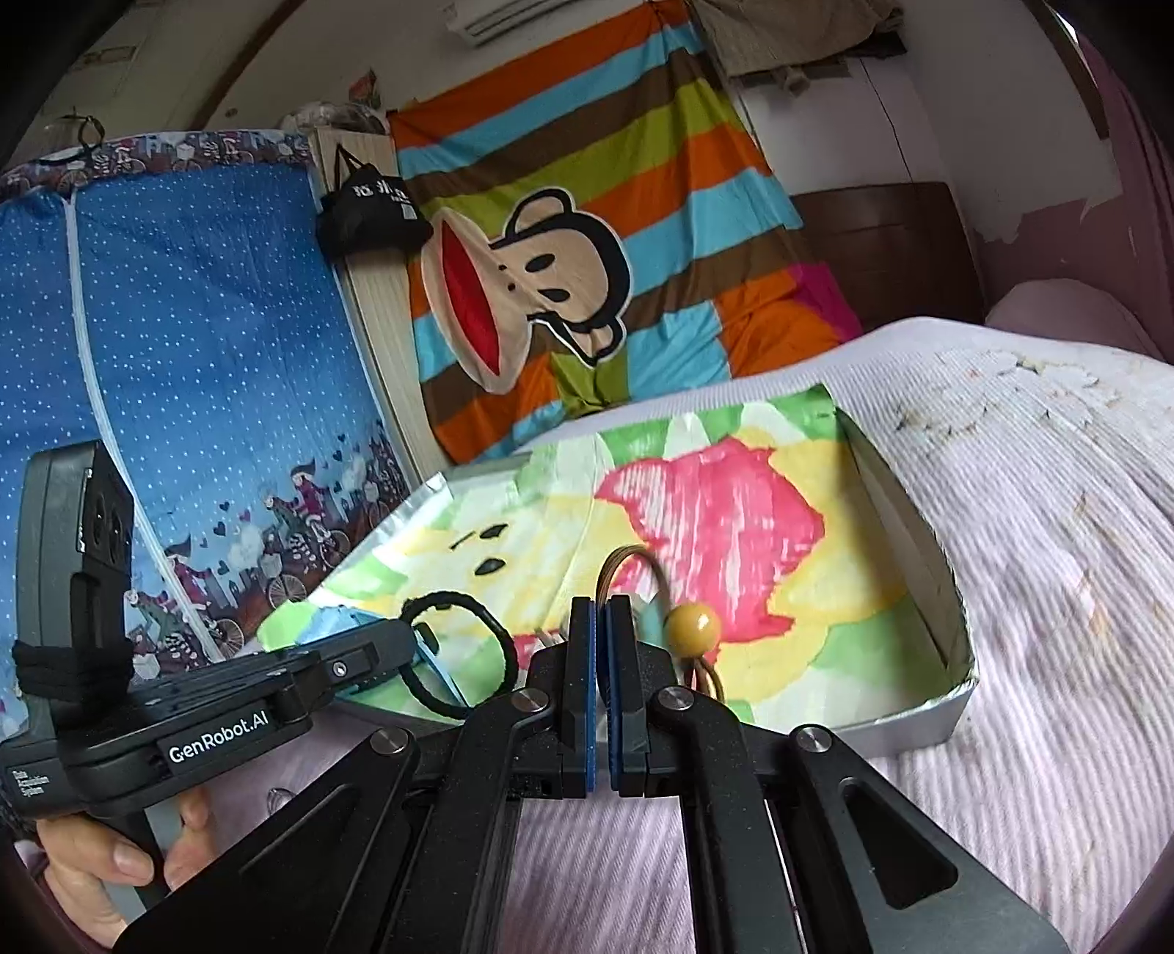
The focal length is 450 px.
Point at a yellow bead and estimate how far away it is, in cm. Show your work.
Position in the image: (690, 627)
Opposite edges: (693, 602), (693, 657)
Span in the image = 657 - 602 = 55 px
Actual span ≈ 2.1 cm
Depth = focal length · actual span / span in the image = 450 · 2.1 / 55 = 17.2 cm
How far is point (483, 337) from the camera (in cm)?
127.5
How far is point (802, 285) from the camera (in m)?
1.09
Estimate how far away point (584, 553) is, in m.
0.28
